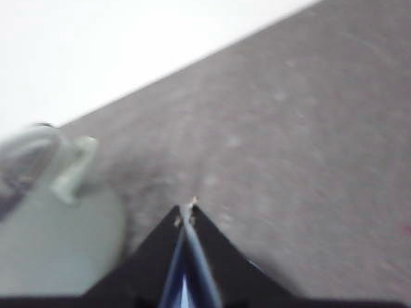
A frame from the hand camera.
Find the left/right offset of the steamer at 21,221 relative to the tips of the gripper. 13.2 centimetres left
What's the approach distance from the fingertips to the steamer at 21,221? 17.7 centimetres
